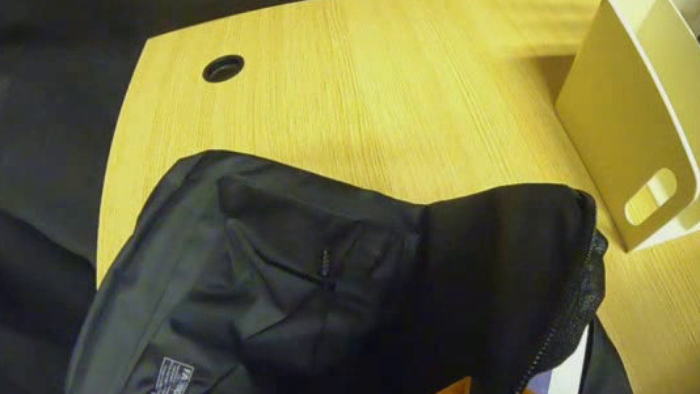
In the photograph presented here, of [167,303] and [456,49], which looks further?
[456,49]

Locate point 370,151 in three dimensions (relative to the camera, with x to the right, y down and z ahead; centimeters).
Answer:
(2.0, -5.4, 43.8)

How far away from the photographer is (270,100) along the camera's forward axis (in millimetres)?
494

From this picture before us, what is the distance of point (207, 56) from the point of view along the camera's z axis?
0.555 meters

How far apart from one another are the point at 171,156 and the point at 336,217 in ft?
0.830

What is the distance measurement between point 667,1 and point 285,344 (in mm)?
516

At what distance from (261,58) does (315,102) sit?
133 millimetres

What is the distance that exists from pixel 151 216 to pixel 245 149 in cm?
14.6

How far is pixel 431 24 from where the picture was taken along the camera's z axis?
54.4cm

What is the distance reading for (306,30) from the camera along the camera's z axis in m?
0.559

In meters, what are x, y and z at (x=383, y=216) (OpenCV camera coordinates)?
(0.027, 0.018, 0.340)

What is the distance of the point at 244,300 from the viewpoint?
0.320 metres

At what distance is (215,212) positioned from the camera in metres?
0.353

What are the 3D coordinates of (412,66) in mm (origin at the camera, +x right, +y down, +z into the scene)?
(69, -187, 500)

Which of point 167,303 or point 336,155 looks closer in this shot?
point 167,303

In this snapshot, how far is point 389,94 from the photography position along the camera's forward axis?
477mm

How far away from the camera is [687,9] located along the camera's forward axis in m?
0.317

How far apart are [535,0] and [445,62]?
249mm

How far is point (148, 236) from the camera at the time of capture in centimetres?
33.7

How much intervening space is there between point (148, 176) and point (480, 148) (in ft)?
1.246

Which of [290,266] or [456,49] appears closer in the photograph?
[290,266]
